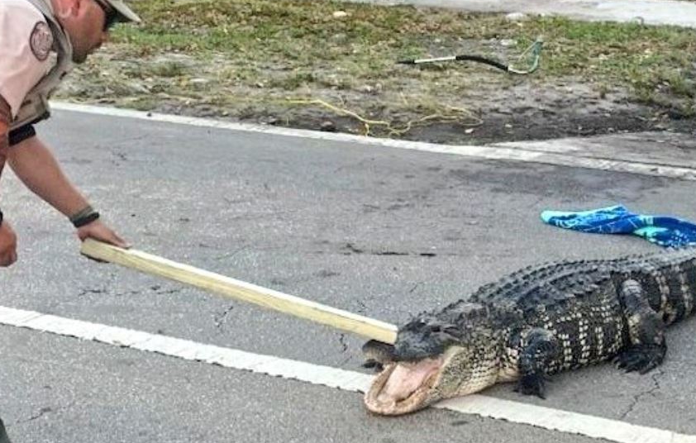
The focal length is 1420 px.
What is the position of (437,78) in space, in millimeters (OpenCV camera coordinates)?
(646, -1028, 10241)

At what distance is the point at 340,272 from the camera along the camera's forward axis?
6282 mm

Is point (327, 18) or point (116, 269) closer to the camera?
point (116, 269)

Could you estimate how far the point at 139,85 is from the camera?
10.2 m

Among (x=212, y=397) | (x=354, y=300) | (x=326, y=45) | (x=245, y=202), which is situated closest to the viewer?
(x=212, y=397)

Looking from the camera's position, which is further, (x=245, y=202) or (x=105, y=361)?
(x=245, y=202)

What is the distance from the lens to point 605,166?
8104 mm

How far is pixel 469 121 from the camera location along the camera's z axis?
9157 millimetres

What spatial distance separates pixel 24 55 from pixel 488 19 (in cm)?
894

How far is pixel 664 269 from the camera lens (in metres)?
5.61

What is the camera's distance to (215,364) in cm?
523

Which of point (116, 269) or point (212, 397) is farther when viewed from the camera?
point (116, 269)

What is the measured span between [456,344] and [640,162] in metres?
3.72

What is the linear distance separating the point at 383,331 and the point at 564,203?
2943 mm

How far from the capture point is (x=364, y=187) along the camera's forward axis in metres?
7.67

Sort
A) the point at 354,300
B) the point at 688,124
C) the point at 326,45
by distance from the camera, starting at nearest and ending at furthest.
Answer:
the point at 354,300 < the point at 688,124 < the point at 326,45

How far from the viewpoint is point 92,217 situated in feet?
14.7

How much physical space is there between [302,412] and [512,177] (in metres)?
3.34

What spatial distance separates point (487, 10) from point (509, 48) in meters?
1.66

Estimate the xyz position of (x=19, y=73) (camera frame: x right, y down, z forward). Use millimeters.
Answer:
(-875, -395, 3753)

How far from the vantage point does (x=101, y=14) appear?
13.0ft

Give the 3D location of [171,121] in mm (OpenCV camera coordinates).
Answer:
(-1150, -654, 9209)

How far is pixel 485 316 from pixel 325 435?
78 centimetres
